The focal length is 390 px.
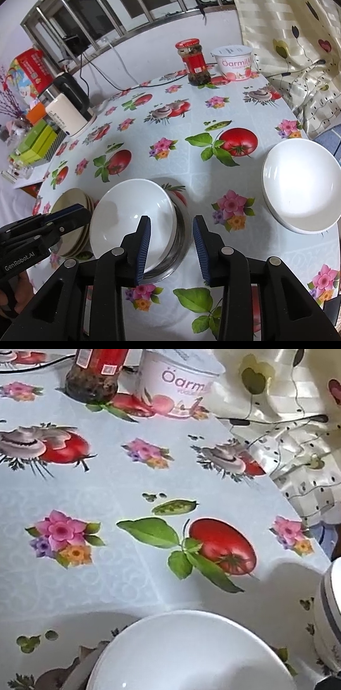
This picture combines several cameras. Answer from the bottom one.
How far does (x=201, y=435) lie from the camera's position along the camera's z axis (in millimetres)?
510

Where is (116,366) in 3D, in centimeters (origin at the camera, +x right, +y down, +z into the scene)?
(-5.7, -18.6, 44.3)

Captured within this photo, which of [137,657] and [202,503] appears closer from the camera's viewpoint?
[137,657]

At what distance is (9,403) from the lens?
0.406 metres

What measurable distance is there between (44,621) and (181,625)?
0.100m

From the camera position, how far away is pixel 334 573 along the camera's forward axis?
291mm

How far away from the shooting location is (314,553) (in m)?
0.402

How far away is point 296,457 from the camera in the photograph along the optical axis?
0.674 metres

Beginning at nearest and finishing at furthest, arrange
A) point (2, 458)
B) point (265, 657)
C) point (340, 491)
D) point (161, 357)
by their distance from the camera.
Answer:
point (265, 657)
point (2, 458)
point (161, 357)
point (340, 491)

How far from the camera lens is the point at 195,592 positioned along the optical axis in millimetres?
294

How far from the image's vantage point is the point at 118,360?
1.428 ft

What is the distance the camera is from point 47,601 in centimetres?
23.6

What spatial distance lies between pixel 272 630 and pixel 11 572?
20.5 cm

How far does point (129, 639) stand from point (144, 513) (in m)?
0.193

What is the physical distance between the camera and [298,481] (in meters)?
0.651

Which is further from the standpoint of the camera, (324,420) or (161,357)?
(324,420)

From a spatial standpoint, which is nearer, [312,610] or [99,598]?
[99,598]

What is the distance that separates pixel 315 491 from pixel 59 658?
21.84 inches

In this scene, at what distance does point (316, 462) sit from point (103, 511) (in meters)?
0.469

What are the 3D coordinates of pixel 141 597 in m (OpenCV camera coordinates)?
(-0.020, 0.055, 0.269)

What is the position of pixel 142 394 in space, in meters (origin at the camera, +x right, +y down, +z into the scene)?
(-0.032, -0.169, 0.504)

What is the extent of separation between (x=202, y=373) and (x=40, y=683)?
0.410 metres

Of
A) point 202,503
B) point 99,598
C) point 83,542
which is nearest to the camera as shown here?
point 99,598
